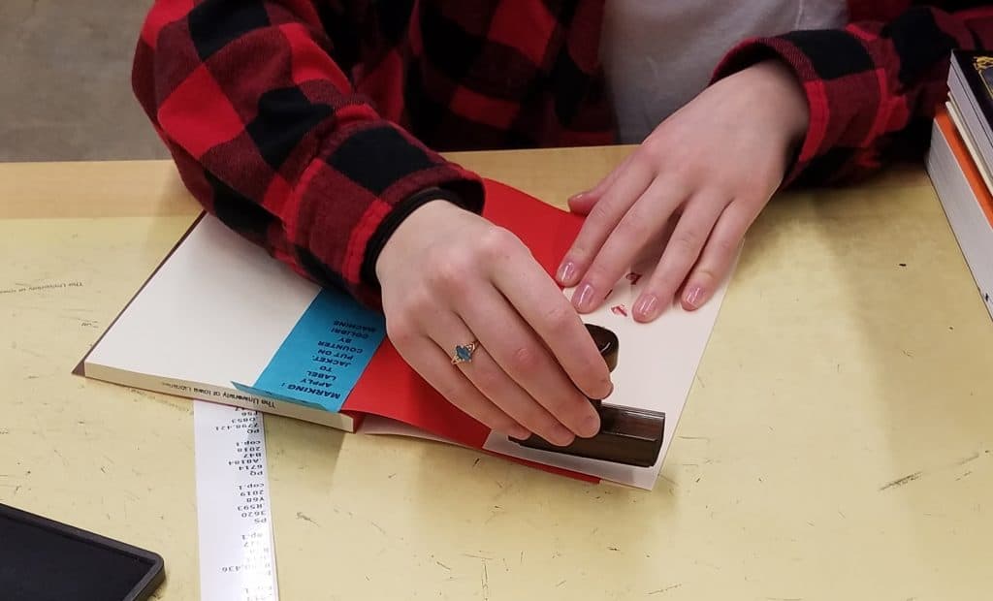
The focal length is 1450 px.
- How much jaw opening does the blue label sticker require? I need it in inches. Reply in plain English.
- To fit around the blue label sticker, the fingers should spread 1.6 in.
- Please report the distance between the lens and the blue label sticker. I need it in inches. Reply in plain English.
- The z-distance from the camera to the blue label sticker is 28.3 in.
